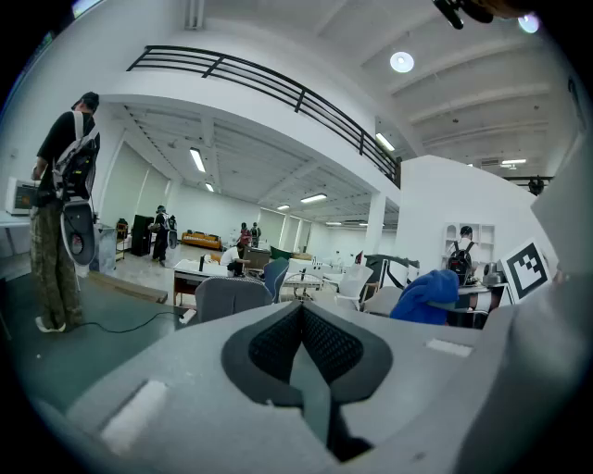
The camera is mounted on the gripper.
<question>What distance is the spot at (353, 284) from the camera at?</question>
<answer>151 cm</answer>
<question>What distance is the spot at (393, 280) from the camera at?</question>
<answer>177 cm</answer>
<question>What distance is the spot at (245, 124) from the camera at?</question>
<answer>147 cm</answer>
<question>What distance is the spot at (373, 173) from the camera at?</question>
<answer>243 cm</answer>
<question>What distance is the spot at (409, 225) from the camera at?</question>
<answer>276 cm</answer>
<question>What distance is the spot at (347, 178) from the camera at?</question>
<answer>286 cm</answer>
